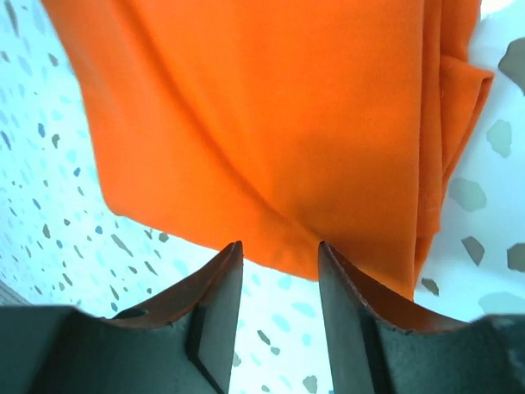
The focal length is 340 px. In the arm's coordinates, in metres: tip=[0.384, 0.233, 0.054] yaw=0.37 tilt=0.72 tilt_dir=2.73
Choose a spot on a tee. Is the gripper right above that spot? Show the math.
Tee: pixel (259, 124)
Where the gripper would land: (298, 233)
Gap right in the image ≈ -0.018 m
Gap up in the image ≈ 0.050 m
Image right, in the arm's axes = (cos(yaw), sin(yaw)) = (cos(0.37), sin(0.37)) = (0.932, 0.362)
Image up, in the arm's axes = (-sin(yaw), cos(yaw)) = (-0.362, 0.932)
Move = gap right · image right + gap up · image up = -0.018 · (0.932, 0.362) + 0.050 · (-0.362, 0.932) = (-0.035, 0.040) m
New position = tip + move = (0.384, 0.233) + (-0.035, 0.040) = (0.349, 0.273) m
Length of the move = √((-0.035)² + 0.040²) = 0.053 m
Lined up (within 0.02 m)? 0.053 ≥ 0.02, so no
